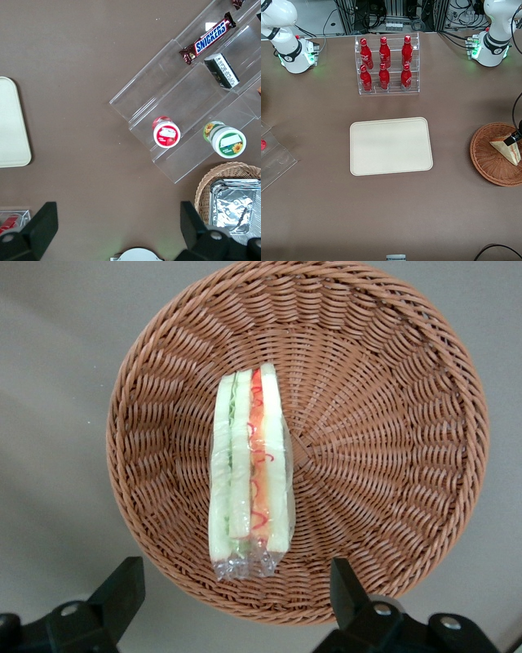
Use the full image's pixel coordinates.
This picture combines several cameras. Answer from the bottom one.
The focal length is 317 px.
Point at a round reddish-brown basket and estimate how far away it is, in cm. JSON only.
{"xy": [391, 424], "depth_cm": 27.1}
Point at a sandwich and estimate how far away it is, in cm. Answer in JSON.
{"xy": [249, 473], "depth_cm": 20.1}
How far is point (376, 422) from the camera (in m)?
0.270
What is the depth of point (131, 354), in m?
0.234
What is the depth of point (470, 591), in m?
0.320
